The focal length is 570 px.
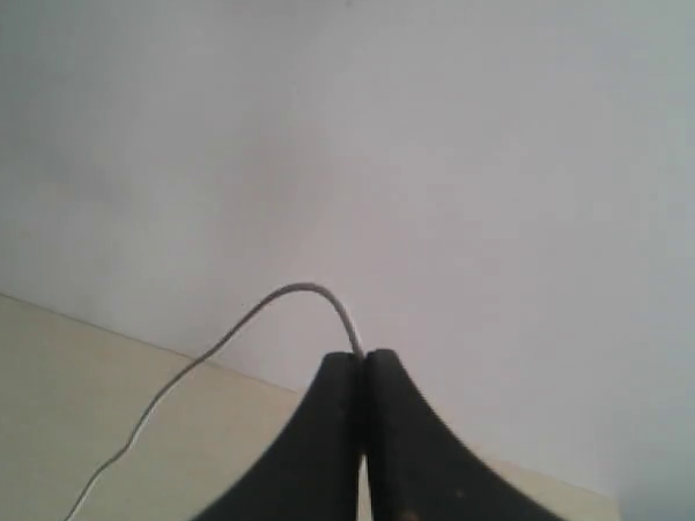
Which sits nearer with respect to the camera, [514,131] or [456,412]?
[514,131]

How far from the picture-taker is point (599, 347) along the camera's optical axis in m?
0.642

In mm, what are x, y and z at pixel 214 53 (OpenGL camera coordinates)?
(-120, 187, -511)

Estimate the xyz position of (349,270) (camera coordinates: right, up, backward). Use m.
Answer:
(0.003, -0.012, -0.642)

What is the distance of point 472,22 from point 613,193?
0.206 m

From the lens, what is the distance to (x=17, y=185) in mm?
664

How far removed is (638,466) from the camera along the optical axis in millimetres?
763

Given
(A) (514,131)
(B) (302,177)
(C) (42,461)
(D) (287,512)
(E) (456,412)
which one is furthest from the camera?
(E) (456,412)

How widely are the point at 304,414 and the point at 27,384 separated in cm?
74.3

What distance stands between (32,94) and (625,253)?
0.614 meters

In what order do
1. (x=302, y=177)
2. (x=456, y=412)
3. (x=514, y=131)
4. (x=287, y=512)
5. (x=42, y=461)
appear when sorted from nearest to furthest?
(x=287, y=512)
(x=514, y=131)
(x=302, y=177)
(x=42, y=461)
(x=456, y=412)

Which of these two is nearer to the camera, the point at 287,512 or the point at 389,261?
the point at 287,512

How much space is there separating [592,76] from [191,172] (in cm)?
39.5

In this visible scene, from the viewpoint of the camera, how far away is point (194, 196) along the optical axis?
621 millimetres

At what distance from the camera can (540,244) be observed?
1.878 ft

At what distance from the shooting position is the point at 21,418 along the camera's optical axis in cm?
68.1

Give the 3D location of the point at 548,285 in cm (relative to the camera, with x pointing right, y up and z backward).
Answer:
(21.2, -2.7, -60.3)

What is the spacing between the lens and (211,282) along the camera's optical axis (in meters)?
0.699

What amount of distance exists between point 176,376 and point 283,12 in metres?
0.506

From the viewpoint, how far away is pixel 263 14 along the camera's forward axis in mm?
480

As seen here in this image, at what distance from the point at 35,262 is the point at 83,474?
0.892ft

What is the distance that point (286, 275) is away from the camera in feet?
2.185

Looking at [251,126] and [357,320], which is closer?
[251,126]
